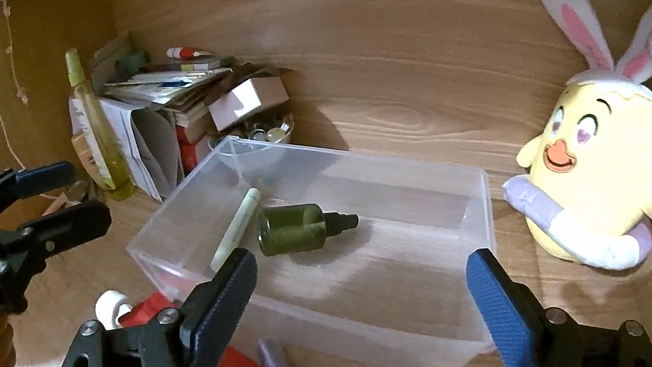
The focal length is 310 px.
Right or left: which way would the yellow chick plush need to move to be horizontally centred in the frame? Answer: left
Judging by the photo, is the dark green bottle more to the left or more to the right than the yellow chick plush? Answer: left
Image-space vertical direction needed to move the dark green bottle onto the yellow chick plush: up or down? Answer: up
